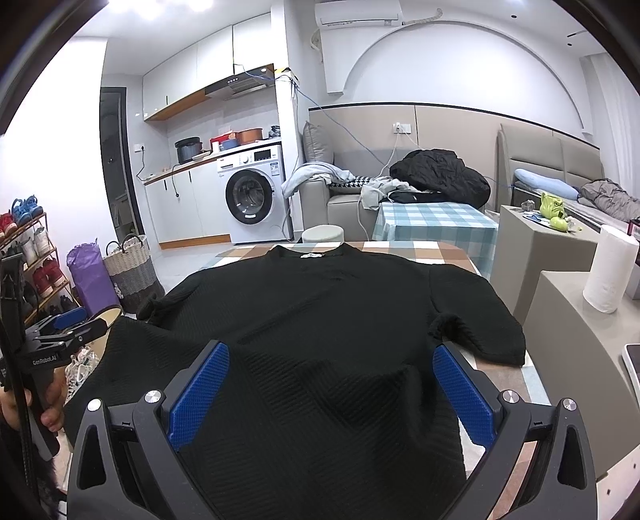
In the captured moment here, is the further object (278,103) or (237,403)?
(278,103)

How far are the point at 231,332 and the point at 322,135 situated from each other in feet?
6.586

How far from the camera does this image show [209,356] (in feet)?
0.311

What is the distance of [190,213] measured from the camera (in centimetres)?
214.5

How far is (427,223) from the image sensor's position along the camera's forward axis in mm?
1057

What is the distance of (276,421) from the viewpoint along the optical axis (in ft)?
0.668

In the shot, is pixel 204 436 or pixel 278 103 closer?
pixel 204 436

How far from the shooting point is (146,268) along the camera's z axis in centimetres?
120.1

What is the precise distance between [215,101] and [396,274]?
9.373 ft

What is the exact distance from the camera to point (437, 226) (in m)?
1.023

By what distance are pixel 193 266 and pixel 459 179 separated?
7.384 feet

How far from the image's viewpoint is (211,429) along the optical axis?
18.8cm

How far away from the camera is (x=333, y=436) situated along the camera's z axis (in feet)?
0.615

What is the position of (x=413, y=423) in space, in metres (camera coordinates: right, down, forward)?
(0.067, 0.119, 0.166)

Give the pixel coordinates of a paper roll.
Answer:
[608, 271]

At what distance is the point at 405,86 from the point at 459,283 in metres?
2.552

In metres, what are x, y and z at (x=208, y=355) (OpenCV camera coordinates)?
(-0.055, 0.035, 0.095)

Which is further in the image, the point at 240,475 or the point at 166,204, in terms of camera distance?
the point at 166,204
